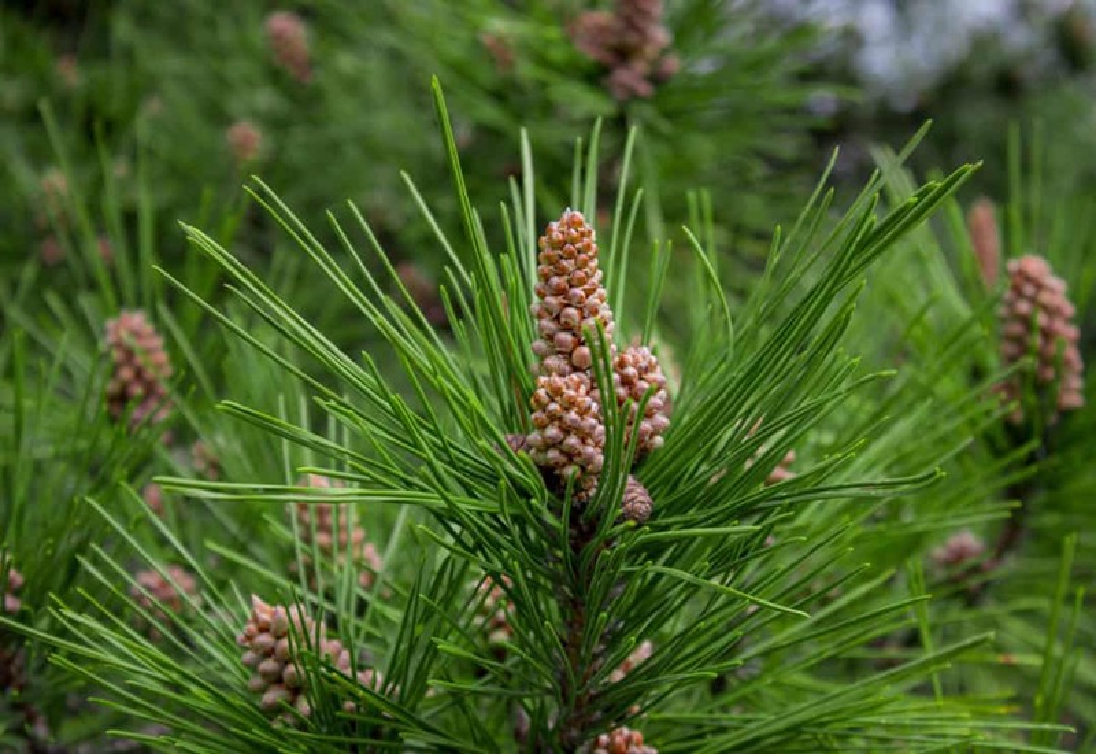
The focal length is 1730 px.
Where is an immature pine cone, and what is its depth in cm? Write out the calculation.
Location: (567, 355)
Edge pixels: (567, 210), (578, 498)
Size in pixels = sqrt((578 - 567)^2 + (498 - 210)^2) = 288 px
Real size ≈ 6.0 cm
Depth = focal length * real size / size in pixels = 1730 * 6.0 / 288 = 36.0 cm
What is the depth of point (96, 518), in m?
0.421
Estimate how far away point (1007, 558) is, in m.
0.550
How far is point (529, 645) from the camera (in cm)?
36.9
